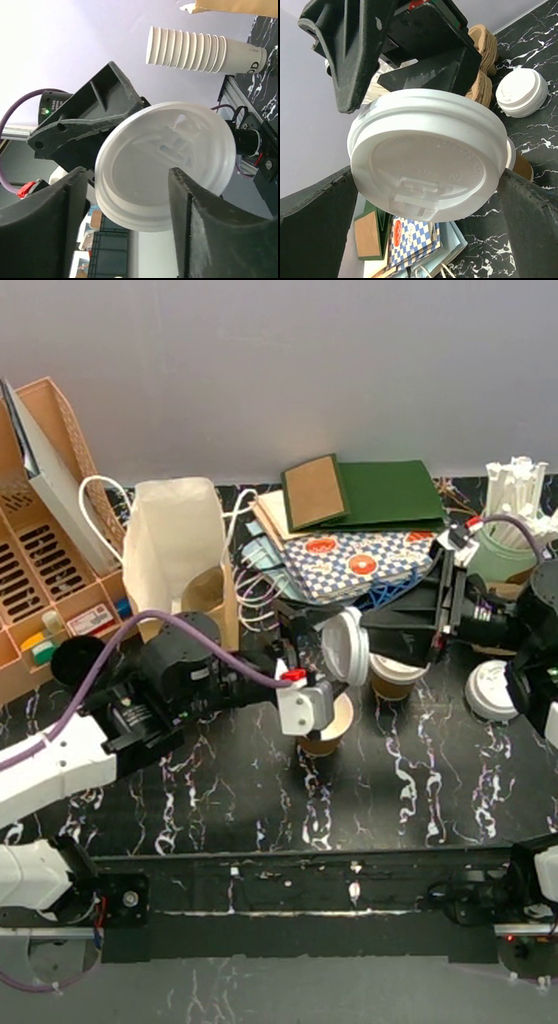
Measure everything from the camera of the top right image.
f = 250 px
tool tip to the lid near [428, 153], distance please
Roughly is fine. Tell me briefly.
Close to 4 cm.
